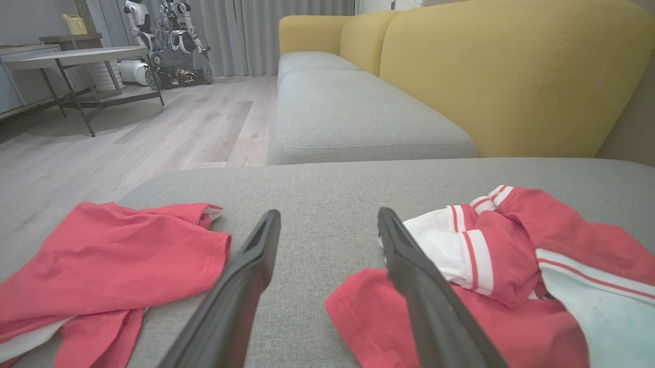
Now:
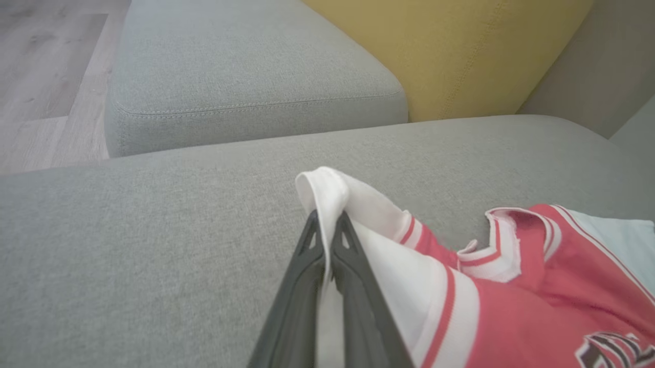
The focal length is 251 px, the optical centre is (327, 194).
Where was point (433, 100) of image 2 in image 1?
[499, 148]
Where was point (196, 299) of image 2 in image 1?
[336, 206]
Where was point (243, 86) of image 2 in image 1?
[352, 135]
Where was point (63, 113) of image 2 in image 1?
[224, 160]
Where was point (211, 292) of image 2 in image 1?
[343, 205]
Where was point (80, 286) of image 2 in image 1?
[287, 197]
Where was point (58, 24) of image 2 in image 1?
[222, 106]
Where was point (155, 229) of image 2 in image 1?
[315, 184]
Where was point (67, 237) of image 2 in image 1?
[278, 183]
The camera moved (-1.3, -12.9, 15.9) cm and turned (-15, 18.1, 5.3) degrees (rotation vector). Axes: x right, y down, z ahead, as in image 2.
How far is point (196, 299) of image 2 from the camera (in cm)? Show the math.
Match in image 1: (336, 206)
Lens distortion: small
Corrected for the turn = (336, 206) rotated by (15, -18.1, -5.3) degrees = (252, 141)
Disparity in y = 141 - 299 = -158 px
Pixels from centre = 141 - 194 = -53 px
Depth = (focal length * move down - pixels from centre * move ahead) / disparity = (251 * (-12.9) - (-53) * 15.9) / (-158) = (-3237.9 - (-842.7)) / (-158) = -2395.2 / (-158) = 15.2 cm
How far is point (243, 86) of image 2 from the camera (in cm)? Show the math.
Match in image 1: (352, 135)
Lens distortion: small
Corrected for the turn = (352, 135) rotated by (15, -18.1, -5.3) degrees = (260, 58)
Disparity in y = 58 - 86 = -28 px
Pixels from centre = 58 - 194 = -136 px
Depth = (focal length * move down - pixels from centre * move ahead) / disparity = (251 * (-12.9) - (-136) * 15.9) / (-28) = (-3237.9 - (-2162.4)) / (-28) = -1075.5 / (-28) = 38.4 cm
